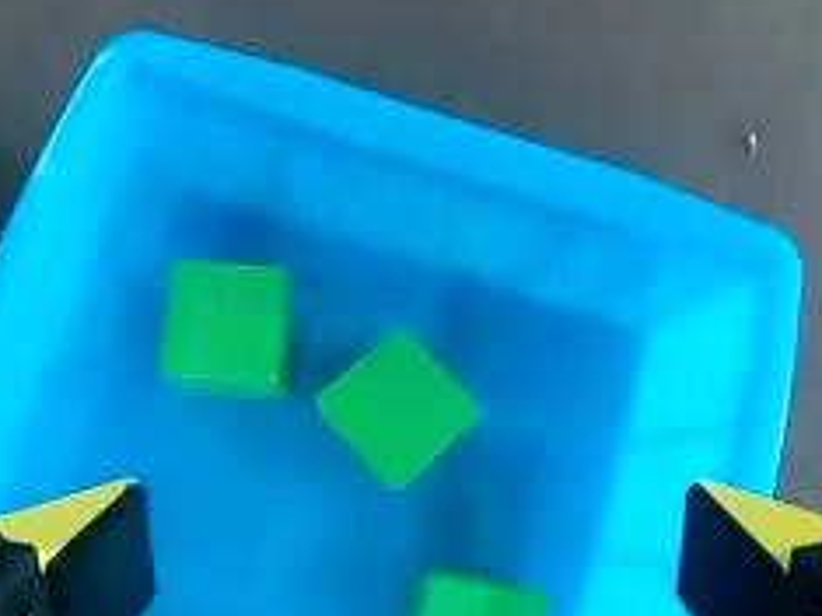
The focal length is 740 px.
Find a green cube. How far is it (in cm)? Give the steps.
Pixel: (400, 407)
Edge pixels: (357, 364), (440, 454)
Apparent span = sqrt((440 - 357)^2 + (454 - 364)^2) = 122 px
Actual span ≈ 2.8 cm
Depth = focal length * actual span / apparent span = 740 * 2.8 / 122 = 17.0 cm
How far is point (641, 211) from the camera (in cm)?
15.5
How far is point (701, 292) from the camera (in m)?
0.177
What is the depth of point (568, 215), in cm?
16.0
